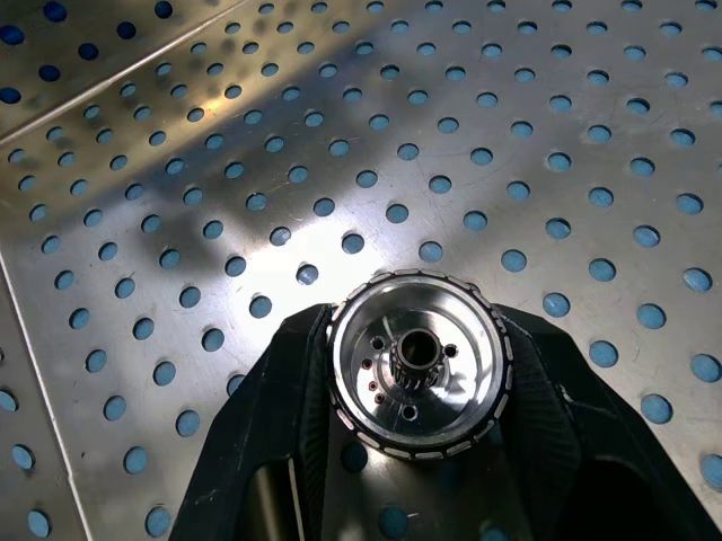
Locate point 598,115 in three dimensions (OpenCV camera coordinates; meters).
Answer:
(0.069, -0.045, 0.125)

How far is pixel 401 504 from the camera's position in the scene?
9.4cm

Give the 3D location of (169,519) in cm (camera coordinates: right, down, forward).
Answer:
(-4.1, 5.4, 9.8)

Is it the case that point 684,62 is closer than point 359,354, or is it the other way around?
point 359,354

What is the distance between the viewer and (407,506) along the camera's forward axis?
0.306 feet

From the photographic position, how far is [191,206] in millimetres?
132

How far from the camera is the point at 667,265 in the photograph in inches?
4.20

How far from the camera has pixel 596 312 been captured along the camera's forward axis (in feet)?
0.34

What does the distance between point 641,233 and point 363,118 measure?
0.08 metres

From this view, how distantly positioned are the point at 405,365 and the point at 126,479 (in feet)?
0.24

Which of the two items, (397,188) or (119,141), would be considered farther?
(119,141)

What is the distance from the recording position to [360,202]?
0.410 ft

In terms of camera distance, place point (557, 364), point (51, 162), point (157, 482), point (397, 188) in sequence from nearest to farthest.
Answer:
point (557, 364) < point (157, 482) < point (397, 188) < point (51, 162)

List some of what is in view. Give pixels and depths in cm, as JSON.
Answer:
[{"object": "metal roller", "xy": [416, 365], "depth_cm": 8.9}]

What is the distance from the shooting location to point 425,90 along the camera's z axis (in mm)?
137

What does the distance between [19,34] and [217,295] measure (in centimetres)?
11.3

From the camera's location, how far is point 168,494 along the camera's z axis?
0.10m

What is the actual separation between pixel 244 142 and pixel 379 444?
101mm
